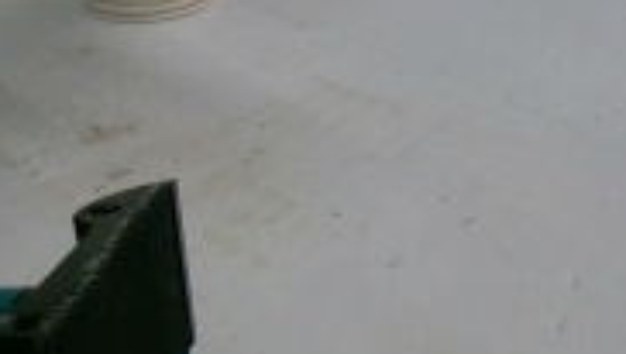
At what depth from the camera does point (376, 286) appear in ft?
0.737

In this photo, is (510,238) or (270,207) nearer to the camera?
(510,238)

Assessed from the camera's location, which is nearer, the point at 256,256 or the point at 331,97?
the point at 256,256

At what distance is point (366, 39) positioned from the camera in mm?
361

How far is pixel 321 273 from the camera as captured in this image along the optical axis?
9.09 inches

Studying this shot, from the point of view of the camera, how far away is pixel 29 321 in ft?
0.243

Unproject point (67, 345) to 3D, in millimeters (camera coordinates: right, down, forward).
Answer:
(-24, 17, 75)

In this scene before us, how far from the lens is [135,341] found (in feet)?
0.297

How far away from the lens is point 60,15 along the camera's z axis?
399 millimetres

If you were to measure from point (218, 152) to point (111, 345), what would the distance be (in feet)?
0.680

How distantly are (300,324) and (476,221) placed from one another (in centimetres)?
7.3

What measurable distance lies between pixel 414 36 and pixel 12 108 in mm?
180

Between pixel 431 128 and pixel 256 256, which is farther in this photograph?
pixel 431 128

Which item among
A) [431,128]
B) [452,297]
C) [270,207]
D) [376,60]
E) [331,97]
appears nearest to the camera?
[452,297]

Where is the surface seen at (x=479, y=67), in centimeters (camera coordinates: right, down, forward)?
(7.5, -4.9, 33.5)

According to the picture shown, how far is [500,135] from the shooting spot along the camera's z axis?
28.9 cm

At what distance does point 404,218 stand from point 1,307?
0.179 meters

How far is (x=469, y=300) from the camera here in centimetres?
21.7

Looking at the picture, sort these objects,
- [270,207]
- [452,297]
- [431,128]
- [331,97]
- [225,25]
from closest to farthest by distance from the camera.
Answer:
[452,297], [270,207], [431,128], [331,97], [225,25]

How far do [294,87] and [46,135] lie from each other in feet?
0.329

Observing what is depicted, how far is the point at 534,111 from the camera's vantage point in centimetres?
30.2

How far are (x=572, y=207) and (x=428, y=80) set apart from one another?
101 mm

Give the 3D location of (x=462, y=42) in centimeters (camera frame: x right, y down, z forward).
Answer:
(7.1, -6.2, 35.5)
